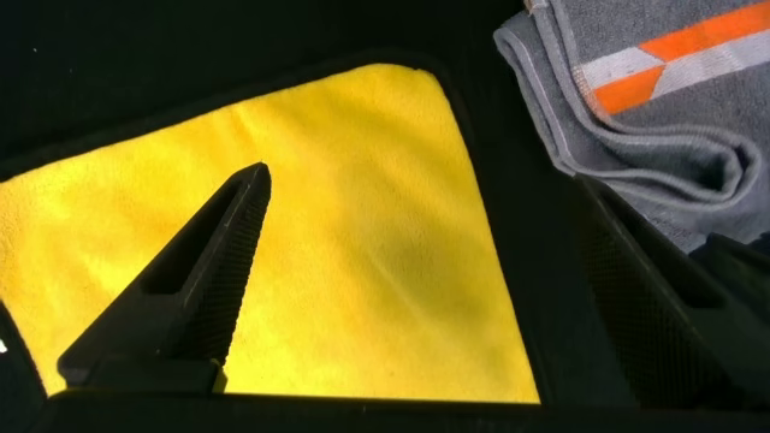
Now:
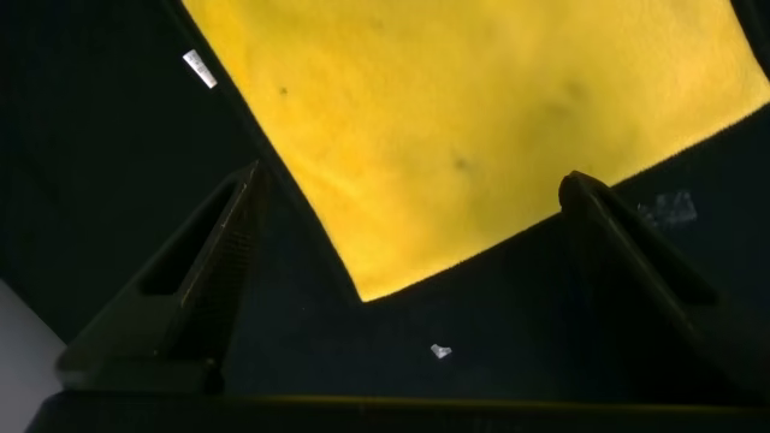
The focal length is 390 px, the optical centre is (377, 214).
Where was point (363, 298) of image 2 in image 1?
out of view
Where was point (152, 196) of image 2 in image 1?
out of view
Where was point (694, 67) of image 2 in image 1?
hidden
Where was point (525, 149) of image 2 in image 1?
out of view
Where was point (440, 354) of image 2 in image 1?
out of view
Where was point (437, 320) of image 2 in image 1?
out of view
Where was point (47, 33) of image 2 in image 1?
out of view
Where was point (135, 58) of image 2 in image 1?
out of view
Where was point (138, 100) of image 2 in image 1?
out of view
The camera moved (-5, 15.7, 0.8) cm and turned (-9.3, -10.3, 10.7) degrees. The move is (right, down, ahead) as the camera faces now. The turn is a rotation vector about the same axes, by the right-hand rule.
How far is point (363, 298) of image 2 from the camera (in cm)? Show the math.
In image 1: out of view, so can't triangulate
Estimated depth: about 28.6 cm
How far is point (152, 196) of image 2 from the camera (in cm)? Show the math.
In image 1: out of view, so can't triangulate
Estimated depth: about 27.7 cm
